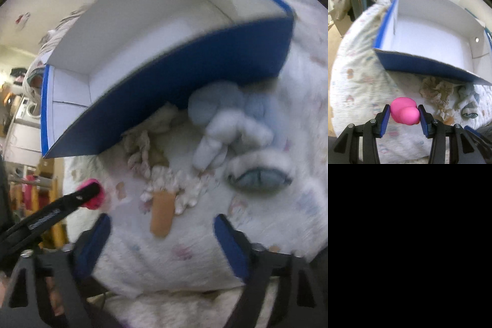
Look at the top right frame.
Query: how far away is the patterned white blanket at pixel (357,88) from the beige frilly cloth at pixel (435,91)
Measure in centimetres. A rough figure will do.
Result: 18 centimetres
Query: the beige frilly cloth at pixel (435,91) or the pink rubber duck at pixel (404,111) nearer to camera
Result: the pink rubber duck
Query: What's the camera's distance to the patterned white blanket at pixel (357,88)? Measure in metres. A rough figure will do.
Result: 0.15 metres
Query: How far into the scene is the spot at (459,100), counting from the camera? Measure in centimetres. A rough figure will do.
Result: 19 centimetres
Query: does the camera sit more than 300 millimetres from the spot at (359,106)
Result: no
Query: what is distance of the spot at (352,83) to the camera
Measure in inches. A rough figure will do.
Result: 6 inches
